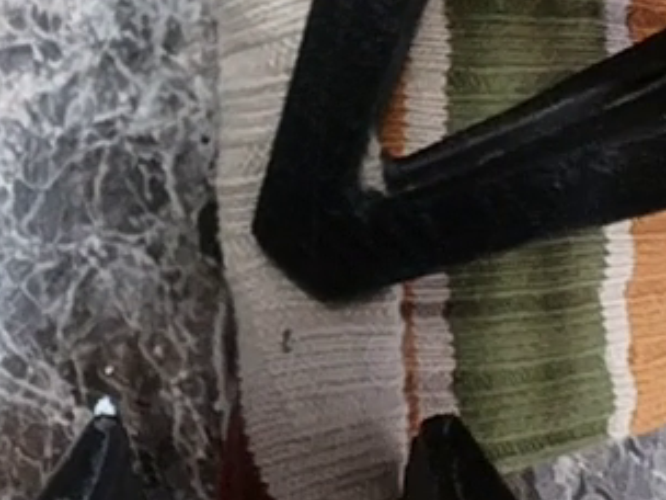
* **pixel x=500, y=264 z distance from camera:** 11.6 centimetres
* **viewer distance to pixel x=58, y=365:** 10.5 centimetres
* **pixel x=524, y=430 camera distance:** 11.8 centimetres
* **nearer item, pixel x=520, y=198 vs pixel x=86, y=117:** pixel x=520, y=198
* **distance pixel x=167, y=323 to pixel x=150, y=145:** 2.6 centimetres
